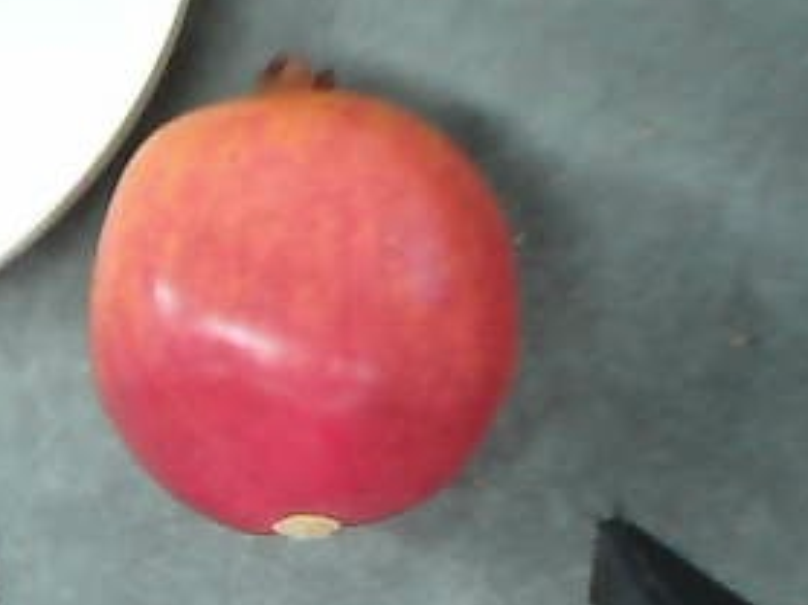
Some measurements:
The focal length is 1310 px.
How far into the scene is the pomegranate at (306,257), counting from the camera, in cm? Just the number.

20.3

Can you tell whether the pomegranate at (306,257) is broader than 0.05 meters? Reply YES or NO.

YES

